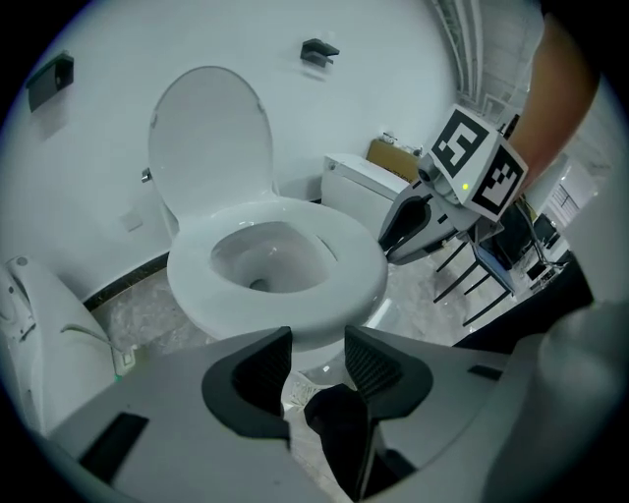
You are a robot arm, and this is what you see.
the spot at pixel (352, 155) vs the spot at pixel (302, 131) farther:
the spot at pixel (352, 155)
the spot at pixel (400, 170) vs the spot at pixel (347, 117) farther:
the spot at pixel (400, 170)
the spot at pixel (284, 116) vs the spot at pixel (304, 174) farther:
the spot at pixel (304, 174)
